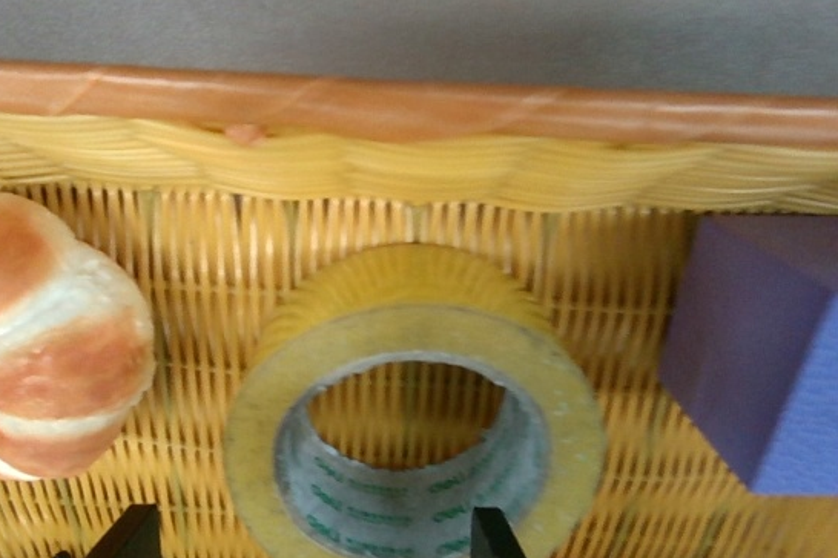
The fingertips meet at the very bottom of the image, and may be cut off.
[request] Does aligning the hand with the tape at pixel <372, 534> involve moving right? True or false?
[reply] True.
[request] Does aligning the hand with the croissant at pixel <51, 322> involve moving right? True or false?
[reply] False.
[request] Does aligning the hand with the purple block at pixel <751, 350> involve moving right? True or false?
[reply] True.
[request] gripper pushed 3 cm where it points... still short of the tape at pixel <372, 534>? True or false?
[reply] True.
